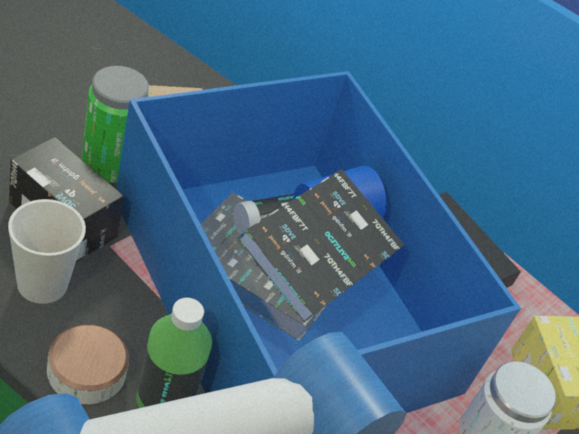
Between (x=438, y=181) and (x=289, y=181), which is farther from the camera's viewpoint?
(x=438, y=181)

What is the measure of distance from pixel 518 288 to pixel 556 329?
0.143 m

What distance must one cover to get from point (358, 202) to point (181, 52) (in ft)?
1.564

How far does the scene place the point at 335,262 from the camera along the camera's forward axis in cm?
108.7

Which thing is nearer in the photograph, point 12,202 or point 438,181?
point 12,202

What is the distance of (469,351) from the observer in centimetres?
106.6

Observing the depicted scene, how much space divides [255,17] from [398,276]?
759 millimetres

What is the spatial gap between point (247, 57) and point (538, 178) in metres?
0.614

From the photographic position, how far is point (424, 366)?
1041 millimetres

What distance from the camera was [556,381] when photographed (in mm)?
1119

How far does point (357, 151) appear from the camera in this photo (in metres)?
1.266

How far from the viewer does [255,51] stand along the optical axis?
1.854 meters

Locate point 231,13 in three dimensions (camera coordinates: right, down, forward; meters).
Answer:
(-0.109, -0.387, 1.842)

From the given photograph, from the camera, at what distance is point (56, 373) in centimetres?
101.3

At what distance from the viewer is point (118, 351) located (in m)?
1.046

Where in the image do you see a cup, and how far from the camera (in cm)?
[45, 236], 111.3 cm

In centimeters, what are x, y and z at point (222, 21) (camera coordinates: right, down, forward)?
(-12.9, -37.7, 186.7)

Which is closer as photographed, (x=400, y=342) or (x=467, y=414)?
(x=400, y=342)
